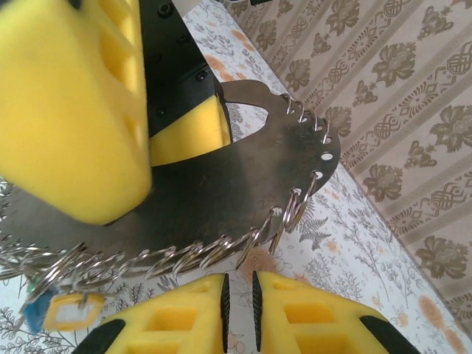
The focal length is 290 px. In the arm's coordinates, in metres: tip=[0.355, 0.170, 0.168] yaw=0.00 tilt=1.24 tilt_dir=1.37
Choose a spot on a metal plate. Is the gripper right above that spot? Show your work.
Metal plate: at (209, 195)
Where the gripper would land: below the image
Gap right in the image ≈ -0.016 m
Gap up in the image ≈ 0.027 m
Image right, in the arm's axes = (cos(yaw), sin(yaw)) = (cos(0.00), sin(0.00)) = (1.000, 0.000)
Image up, in the arm's axes = (-sin(yaw), cos(yaw)) = (0.000, 1.000)
Move = gap right * image right + gap up * image up = -0.016 * (1.000, 0.000) + 0.027 * (0.000, 1.000) = (-0.016, 0.027) m
Goal = tip + move = (0.355, 0.170) + (-0.016, 0.027) = (0.339, 0.197) m
Distance to move = sqrt((-0.016)^2 + 0.027^2) = 0.031 m
Lined up (within 0.02 m)? 0.031 >= 0.02, so no
